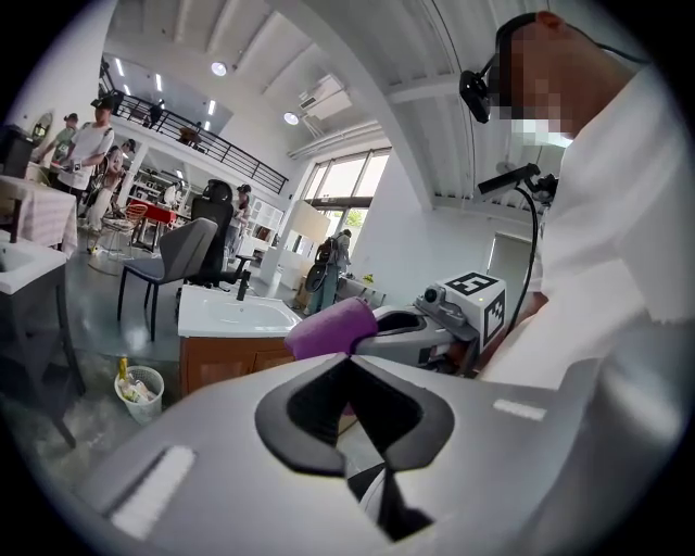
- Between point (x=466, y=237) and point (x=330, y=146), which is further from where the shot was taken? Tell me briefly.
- Comparing point (x=330, y=146) with point (x=466, y=237), the object at greater depth is point (x=330, y=146).
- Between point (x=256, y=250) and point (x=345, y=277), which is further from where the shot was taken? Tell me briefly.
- Comparing point (x=345, y=277) with point (x=256, y=250), the object at greater depth is point (x=256, y=250).
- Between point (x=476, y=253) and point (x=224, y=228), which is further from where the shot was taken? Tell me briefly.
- Comparing point (x=224, y=228) with point (x=476, y=253), the object at greater depth is point (x=476, y=253).
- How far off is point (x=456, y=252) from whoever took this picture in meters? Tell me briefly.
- In camera coordinates, point (x=456, y=252) has a depth of 2.31 m.
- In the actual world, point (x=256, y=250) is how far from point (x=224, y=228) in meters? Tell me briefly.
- As the crow flies, point (x=256, y=250) to point (x=224, y=228) is 4.09 m.
